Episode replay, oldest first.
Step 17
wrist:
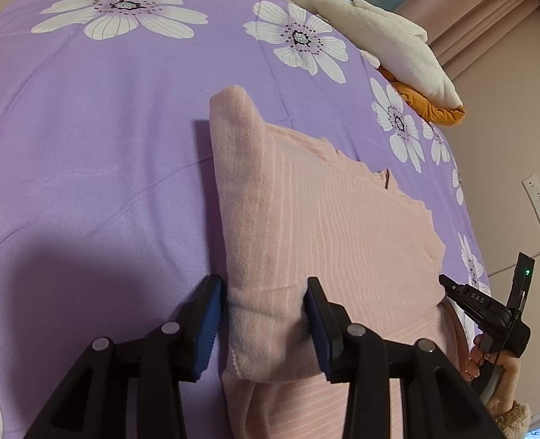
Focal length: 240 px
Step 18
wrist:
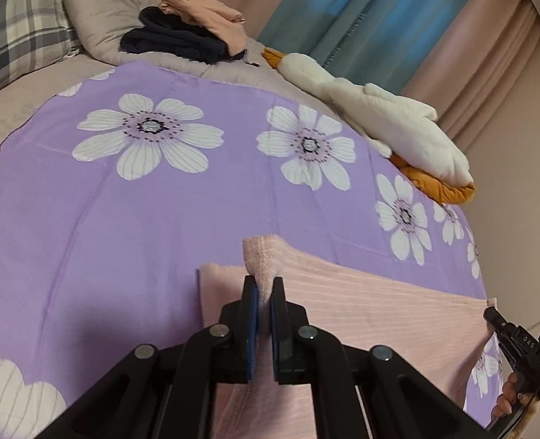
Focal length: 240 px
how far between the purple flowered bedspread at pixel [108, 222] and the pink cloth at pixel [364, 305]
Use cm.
24.8 centimetres.
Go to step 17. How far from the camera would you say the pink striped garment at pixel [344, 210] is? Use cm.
18.7 centimetres.
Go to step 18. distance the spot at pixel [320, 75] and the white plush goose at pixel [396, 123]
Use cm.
30.3 centimetres.
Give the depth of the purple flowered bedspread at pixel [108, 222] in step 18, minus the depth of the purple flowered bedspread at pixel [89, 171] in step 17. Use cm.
11.5 centimetres.
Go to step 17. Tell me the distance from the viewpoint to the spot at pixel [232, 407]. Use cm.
8.1 centimetres.
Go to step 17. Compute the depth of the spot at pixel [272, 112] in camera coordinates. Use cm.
21.2 centimetres.
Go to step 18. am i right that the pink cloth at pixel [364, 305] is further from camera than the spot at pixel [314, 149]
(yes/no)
No.
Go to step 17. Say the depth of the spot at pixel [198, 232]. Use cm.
11.4 centimetres.
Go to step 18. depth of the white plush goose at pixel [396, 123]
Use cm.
57.5 centimetres.
